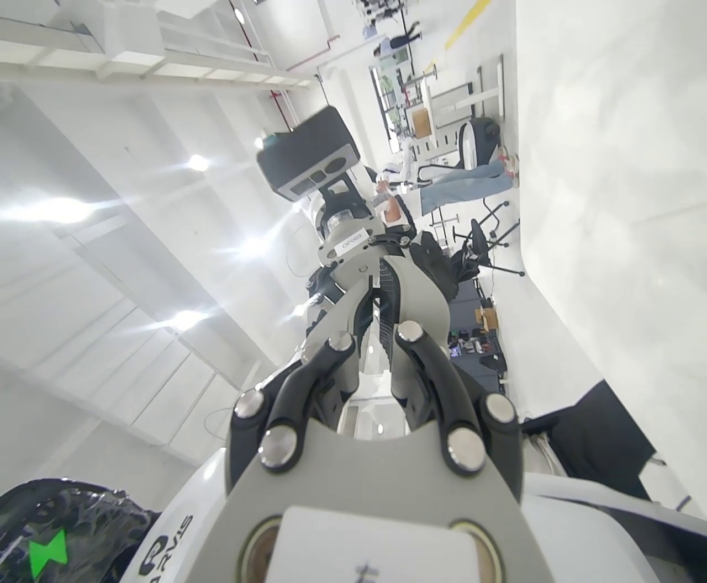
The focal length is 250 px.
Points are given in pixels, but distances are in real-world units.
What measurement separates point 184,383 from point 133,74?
497.0 cm

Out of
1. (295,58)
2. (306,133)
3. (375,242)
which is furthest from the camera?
(295,58)

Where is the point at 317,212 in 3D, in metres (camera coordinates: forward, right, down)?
(0.274, -0.064, -0.067)

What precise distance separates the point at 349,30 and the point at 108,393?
305.86 inches

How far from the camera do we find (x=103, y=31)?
3536 mm

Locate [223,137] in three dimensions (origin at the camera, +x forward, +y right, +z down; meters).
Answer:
(4.750, -2.920, -2.619)

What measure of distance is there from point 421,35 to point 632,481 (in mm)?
6334

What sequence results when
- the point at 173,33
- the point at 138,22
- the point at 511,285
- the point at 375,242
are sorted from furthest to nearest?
the point at 173,33 > the point at 138,22 > the point at 511,285 > the point at 375,242

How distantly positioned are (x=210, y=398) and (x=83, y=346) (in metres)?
1.780

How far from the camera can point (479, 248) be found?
8.477ft

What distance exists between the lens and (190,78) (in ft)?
14.502

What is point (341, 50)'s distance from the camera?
17.854 ft

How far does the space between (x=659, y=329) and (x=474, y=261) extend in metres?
2.627

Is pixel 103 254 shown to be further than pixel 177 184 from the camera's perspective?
No

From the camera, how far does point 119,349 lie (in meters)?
3.486

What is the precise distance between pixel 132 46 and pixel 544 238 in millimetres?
5925

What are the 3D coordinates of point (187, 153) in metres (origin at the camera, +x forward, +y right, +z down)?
(4.275, -3.258, -2.066)

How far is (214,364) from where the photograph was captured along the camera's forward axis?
4.241 m

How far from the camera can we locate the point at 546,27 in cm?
26.3

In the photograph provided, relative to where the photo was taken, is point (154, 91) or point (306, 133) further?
point (154, 91)

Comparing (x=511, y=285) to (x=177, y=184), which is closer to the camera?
(x=511, y=285)

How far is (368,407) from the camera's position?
5.242m

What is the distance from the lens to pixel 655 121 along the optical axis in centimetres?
16.6
